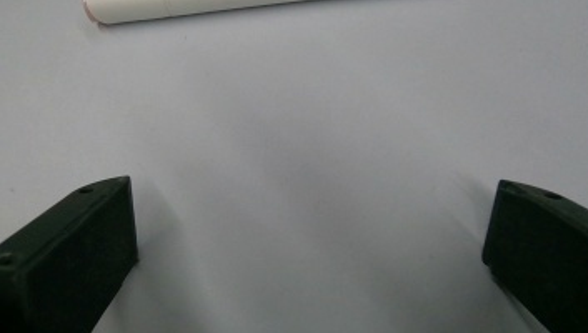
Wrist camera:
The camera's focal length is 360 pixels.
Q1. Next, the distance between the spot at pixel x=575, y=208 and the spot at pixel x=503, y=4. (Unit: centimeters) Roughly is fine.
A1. 11

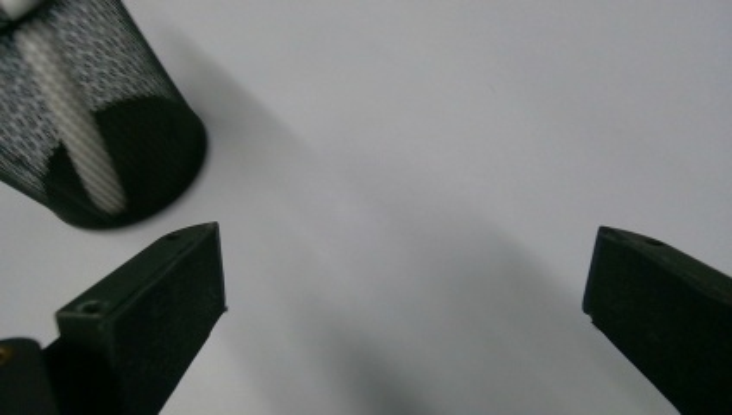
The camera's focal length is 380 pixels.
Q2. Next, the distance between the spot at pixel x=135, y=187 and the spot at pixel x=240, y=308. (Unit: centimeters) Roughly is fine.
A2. 8

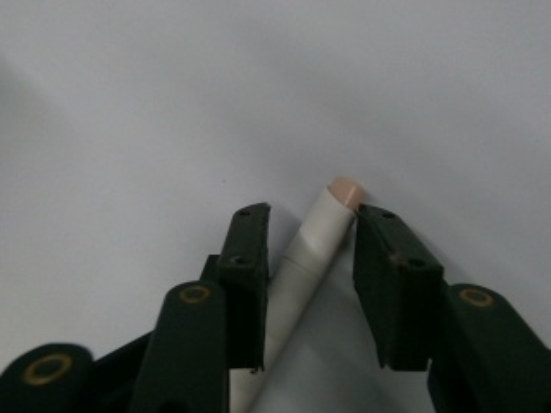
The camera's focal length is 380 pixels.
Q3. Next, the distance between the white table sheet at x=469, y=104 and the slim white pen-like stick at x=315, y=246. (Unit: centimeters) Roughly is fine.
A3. 7

